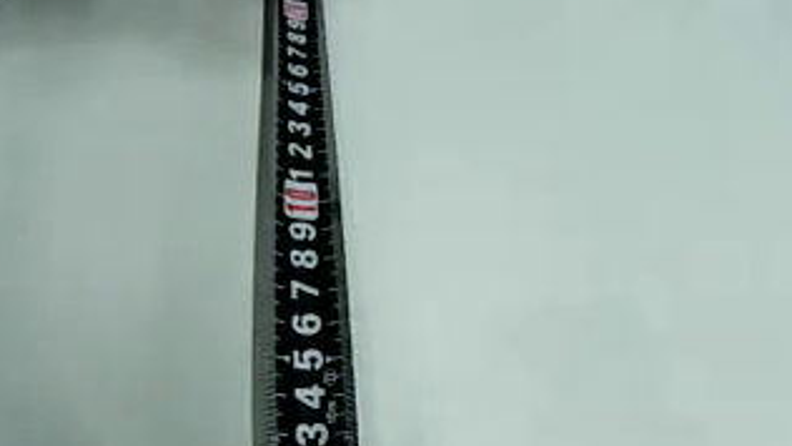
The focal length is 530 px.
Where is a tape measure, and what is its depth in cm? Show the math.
Pixel: (304, 331)
Endpoints: (262, 262), (342, 257)
Size in pixels = √((342 - 262)² + (262 - 257)²) = 80 px
Actual size ≈ 2.3 cm
Depth = focal length · actual size / size in pixels = 530 · 2.3 / 80 = 15.2 cm
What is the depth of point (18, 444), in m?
0.134
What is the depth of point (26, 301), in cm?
15.5
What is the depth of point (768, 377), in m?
0.144
